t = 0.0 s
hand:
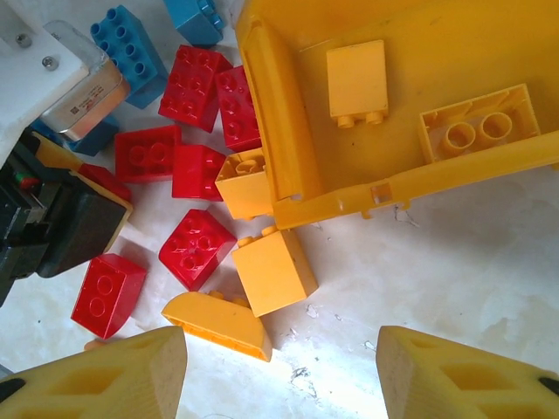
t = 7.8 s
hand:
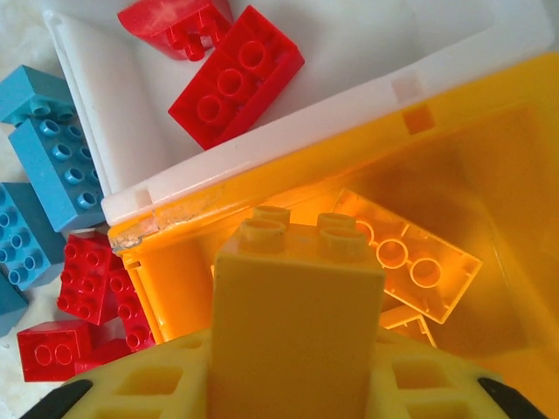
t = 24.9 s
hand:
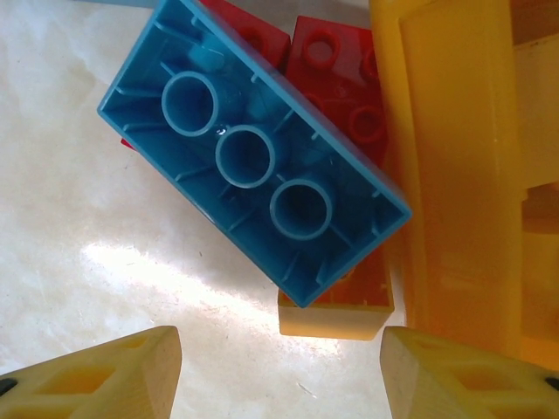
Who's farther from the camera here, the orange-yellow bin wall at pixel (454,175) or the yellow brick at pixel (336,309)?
The yellow brick
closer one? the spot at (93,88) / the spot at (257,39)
The spot at (257,39)
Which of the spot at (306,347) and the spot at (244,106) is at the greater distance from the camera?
The spot at (306,347)
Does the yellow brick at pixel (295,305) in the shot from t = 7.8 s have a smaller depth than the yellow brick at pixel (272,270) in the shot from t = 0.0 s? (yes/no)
Yes
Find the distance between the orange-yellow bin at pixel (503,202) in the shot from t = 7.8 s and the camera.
126 mm
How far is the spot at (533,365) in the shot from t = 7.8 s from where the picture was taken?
143 mm
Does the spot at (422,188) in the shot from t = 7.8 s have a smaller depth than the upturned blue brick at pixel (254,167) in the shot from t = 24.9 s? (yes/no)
No
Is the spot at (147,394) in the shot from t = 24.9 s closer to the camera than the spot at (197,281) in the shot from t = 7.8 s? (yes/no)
Yes
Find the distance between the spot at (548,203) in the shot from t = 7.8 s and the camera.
89 mm
